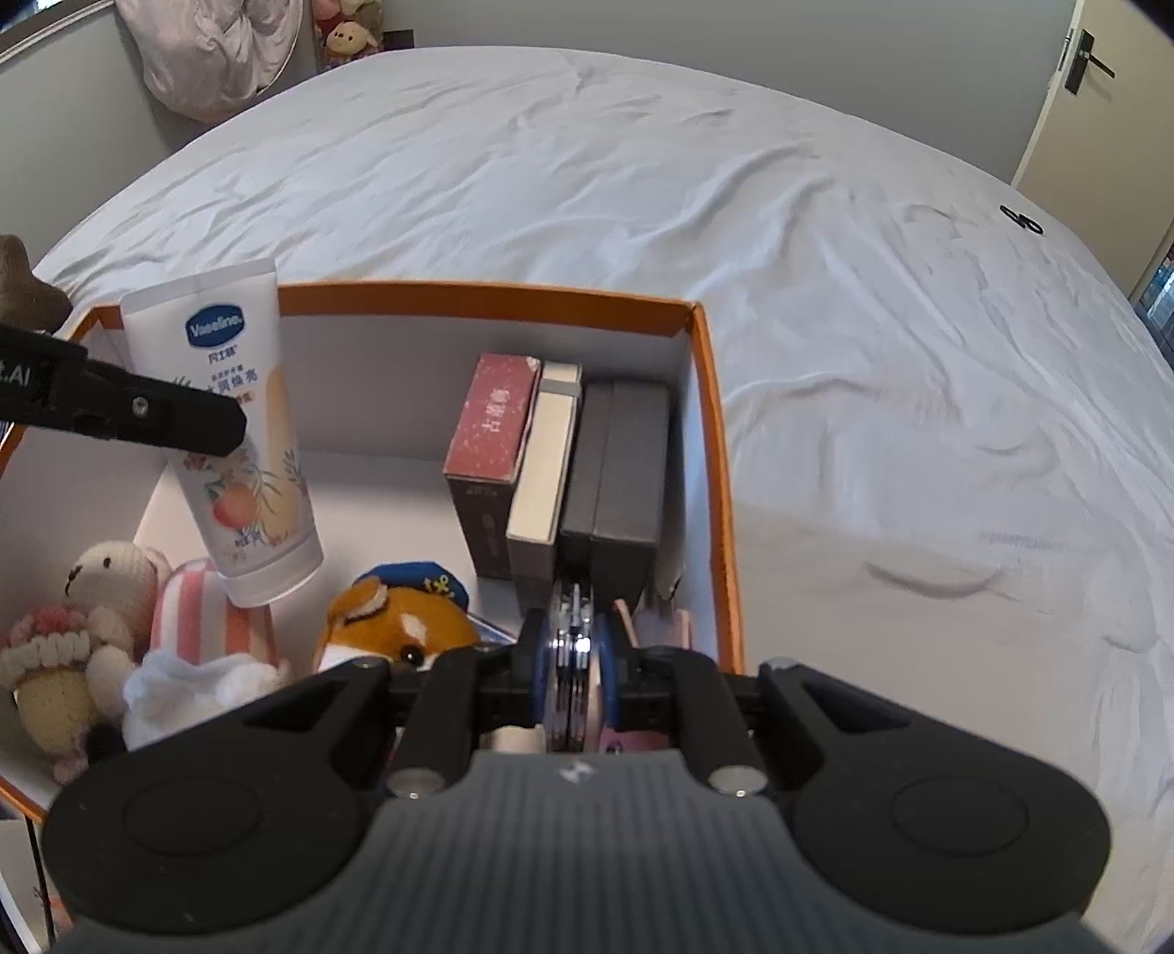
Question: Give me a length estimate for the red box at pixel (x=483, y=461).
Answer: About 84mm.

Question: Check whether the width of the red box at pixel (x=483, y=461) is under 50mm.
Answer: yes

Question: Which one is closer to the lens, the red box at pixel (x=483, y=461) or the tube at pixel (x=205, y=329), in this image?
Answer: It's the tube.

